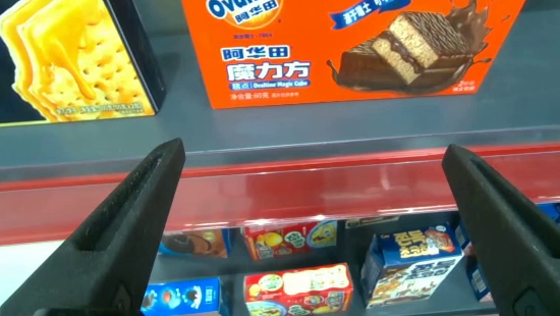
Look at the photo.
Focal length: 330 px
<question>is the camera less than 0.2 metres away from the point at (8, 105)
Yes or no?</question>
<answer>No.</answer>
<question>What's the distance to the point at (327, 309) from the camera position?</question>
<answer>0.489 metres.</answer>
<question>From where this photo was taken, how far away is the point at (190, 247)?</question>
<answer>0.543 metres.</answer>
